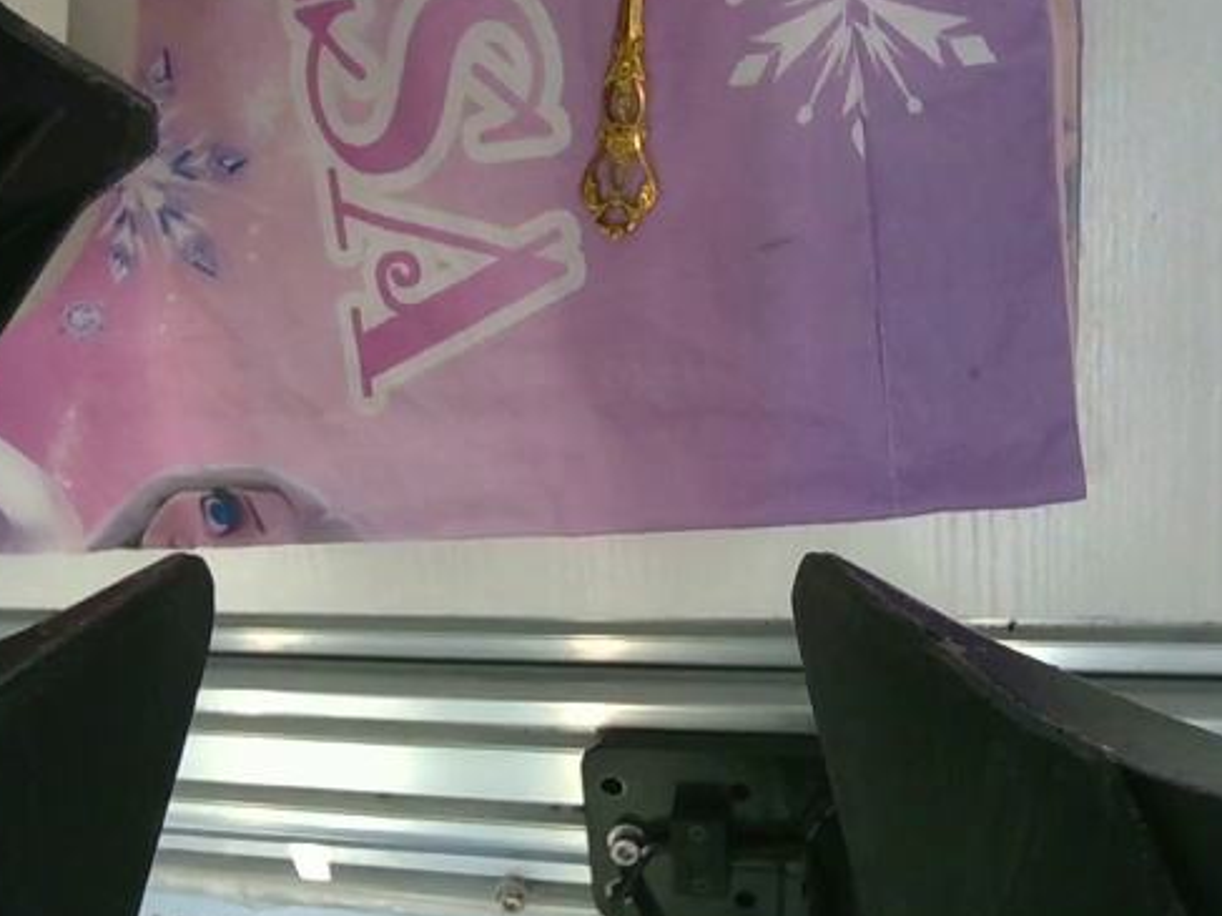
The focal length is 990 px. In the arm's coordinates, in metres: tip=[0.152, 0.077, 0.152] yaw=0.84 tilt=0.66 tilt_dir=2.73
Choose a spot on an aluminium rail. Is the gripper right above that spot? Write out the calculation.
Aluminium rail: at (475, 688)
Where the gripper would land: (621, 385)
Offset right in the image ≈ -0.046 m
Offset up in the image ≈ -0.107 m
Image right, in the arm's axes = (cos(yaw), sin(yaw)) = (cos(0.84), sin(0.84)) = (0.667, 0.745)
Image up, in the arm's axes = (-sin(yaw), cos(yaw)) = (-0.745, 0.667)
Move = offset right · image right + offset up · image up = -0.046 · (0.667, 0.745) + (-0.107) · (-0.745, 0.667) = (0.049, -0.106) m
Target = tip + move = (0.152, 0.077) + (0.049, -0.106) = (0.201, -0.029) m
Length of the move = √(0.049² + (-0.106)²) = 0.117 m
Lined up (within 0.02 m)? 0.117 ≥ 0.02, so no
